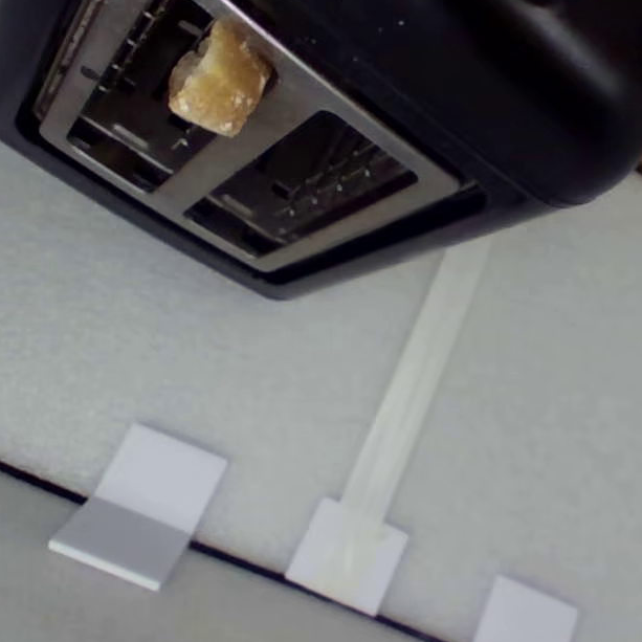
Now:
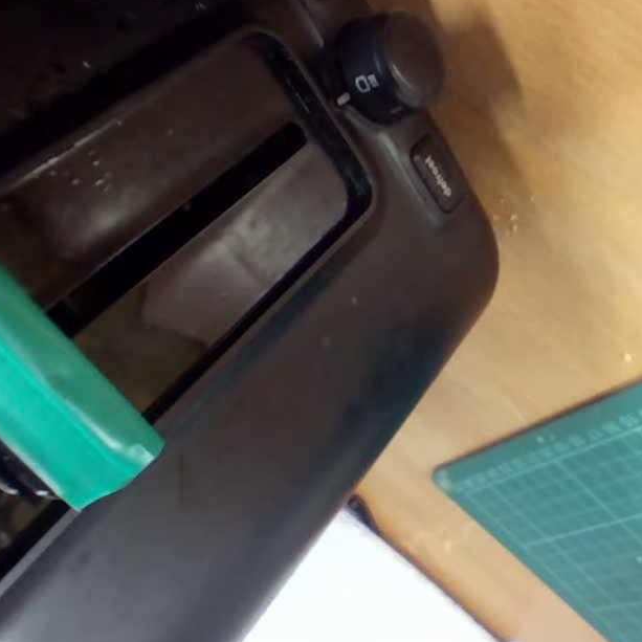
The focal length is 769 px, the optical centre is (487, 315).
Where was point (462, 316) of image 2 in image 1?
out of view
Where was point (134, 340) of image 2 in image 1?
out of view
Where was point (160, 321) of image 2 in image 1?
out of view
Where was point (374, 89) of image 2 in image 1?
out of view
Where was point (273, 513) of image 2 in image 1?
out of view
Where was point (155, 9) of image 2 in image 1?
out of view
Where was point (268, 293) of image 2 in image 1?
out of view
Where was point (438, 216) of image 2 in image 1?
out of view
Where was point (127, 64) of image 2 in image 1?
out of view
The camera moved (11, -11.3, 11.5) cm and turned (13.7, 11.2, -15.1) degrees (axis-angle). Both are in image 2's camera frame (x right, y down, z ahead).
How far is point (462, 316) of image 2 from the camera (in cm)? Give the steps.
Match in image 1: out of view, so can't triangulate
Depth by eye ≈ 32.9 cm
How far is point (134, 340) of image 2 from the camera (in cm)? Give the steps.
Match in image 1: out of view, so can't triangulate
Depth by eye ≈ 21.6 cm
